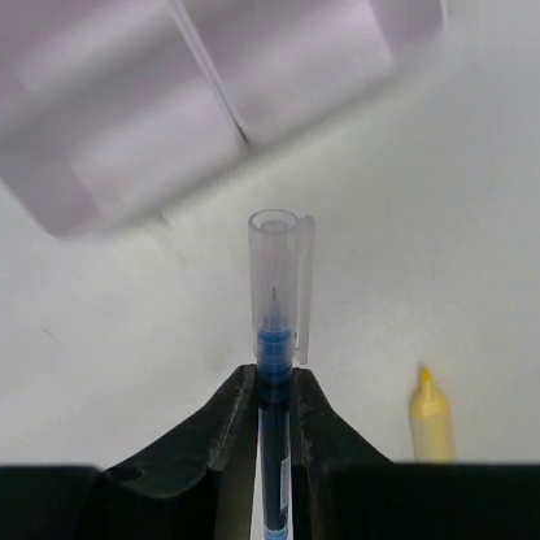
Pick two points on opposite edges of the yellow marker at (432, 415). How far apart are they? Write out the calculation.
Actual span ≈ 2.5 cm
Edges: (410, 418), (449, 413)
Apparent span = √((449 - 410)² + (418 - 413)²) = 39 px
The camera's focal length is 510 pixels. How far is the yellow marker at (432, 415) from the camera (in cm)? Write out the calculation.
Distance = focal length × actual span / apparent span = 510 × 2.5 / 39 = 32.7 cm
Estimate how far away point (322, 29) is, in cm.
28.7
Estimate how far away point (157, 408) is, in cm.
32.4
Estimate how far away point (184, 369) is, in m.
0.32
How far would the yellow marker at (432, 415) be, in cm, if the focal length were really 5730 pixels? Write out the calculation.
Distance = focal length × actual span / apparent span = 5730 × 2.5 / 39 = 367.3 cm
